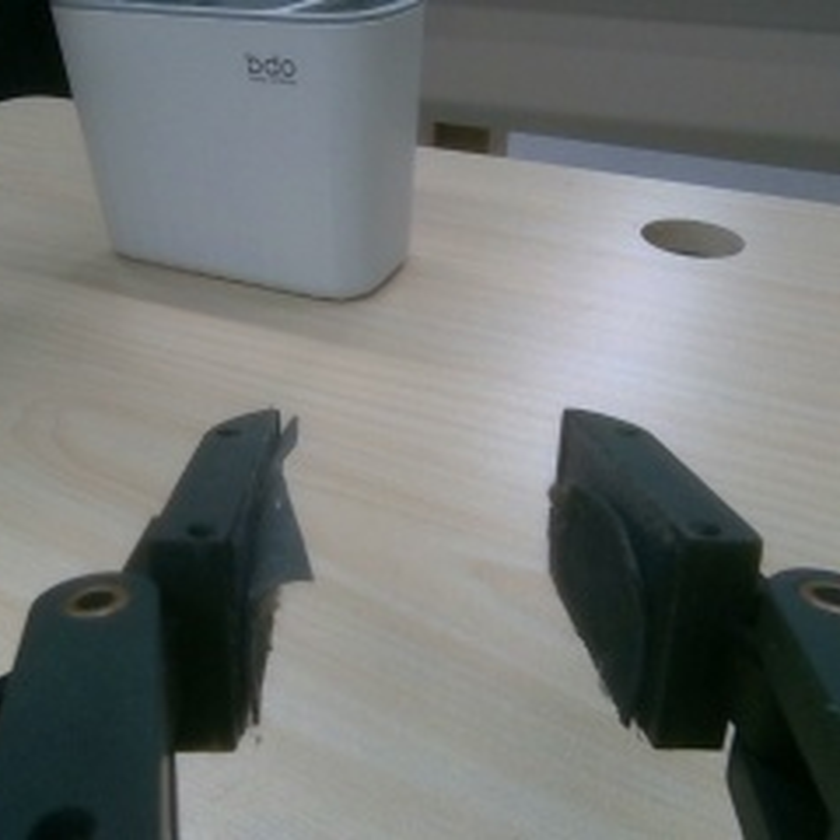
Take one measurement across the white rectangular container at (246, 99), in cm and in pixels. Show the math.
Actual size ≈ 14.4 cm
Edges: (89, 148), (414, 148)
Size in the image = 414 − 89 = 325 px
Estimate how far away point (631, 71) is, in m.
1.432
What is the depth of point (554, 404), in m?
0.267
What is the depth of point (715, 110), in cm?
141.0
